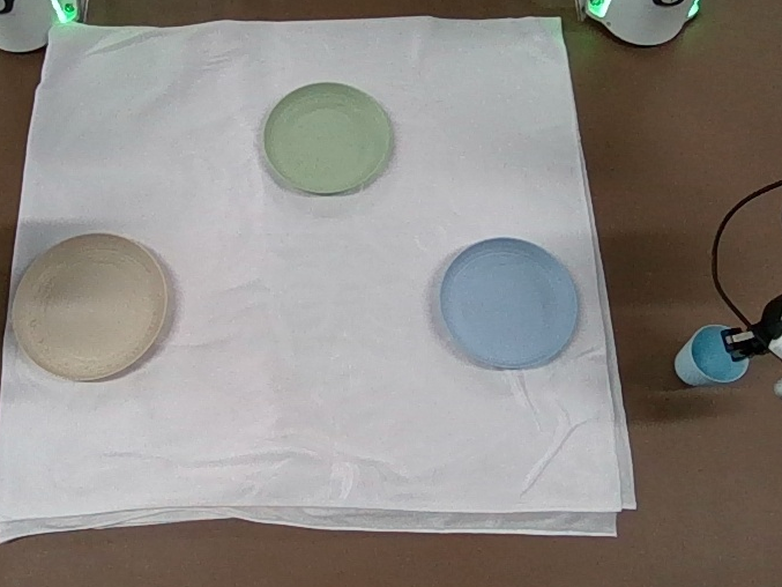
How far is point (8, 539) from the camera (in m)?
1.011
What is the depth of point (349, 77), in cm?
124.3
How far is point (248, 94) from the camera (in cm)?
123.5
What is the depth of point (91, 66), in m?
1.275
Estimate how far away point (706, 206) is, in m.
1.170
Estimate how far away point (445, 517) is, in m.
1.009
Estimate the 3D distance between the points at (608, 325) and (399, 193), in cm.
37.3
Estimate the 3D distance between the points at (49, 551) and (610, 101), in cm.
110.3
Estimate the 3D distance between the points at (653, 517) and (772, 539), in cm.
15.6
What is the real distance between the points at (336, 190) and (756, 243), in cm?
65.2
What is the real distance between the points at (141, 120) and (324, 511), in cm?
68.7
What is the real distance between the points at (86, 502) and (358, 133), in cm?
69.2
